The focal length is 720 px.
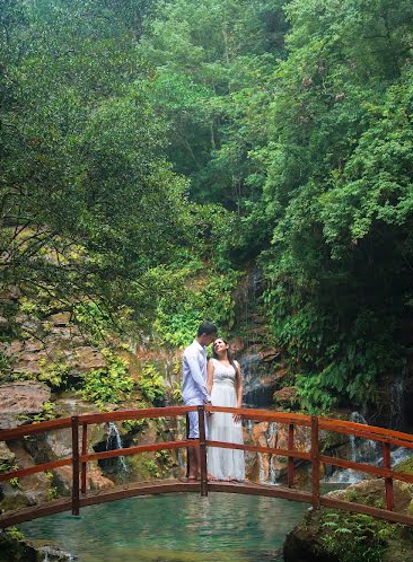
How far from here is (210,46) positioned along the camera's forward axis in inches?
1244

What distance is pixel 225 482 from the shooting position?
30.3 ft

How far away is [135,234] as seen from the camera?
12.4m

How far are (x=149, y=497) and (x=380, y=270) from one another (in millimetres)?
8201

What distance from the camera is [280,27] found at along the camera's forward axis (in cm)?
3146

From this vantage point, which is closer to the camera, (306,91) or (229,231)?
(306,91)

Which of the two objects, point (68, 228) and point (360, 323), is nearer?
point (68, 228)

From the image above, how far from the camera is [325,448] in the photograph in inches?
704

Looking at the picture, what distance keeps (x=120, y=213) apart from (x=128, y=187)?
2.49 feet

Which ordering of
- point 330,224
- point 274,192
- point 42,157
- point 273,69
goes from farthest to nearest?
1. point 273,69
2. point 274,192
3. point 330,224
4. point 42,157

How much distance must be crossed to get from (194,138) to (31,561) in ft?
65.4

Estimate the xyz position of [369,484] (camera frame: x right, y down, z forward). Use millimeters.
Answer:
(2245, 2805, 9897)

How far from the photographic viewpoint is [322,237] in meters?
18.4

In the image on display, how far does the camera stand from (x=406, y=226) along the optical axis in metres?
17.6

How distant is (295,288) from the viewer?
2145 centimetres

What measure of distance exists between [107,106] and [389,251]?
8.04 m

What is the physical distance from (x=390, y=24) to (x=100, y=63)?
745cm

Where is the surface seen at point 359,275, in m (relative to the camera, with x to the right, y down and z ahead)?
(4.06, -0.13, 19.08)

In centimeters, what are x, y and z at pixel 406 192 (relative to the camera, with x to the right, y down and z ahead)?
(429, -190, 1540)

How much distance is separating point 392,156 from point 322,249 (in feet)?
12.0

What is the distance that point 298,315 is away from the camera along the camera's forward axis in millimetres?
20649

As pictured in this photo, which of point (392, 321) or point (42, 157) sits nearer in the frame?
point (42, 157)

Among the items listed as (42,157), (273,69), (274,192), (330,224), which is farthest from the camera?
(273,69)
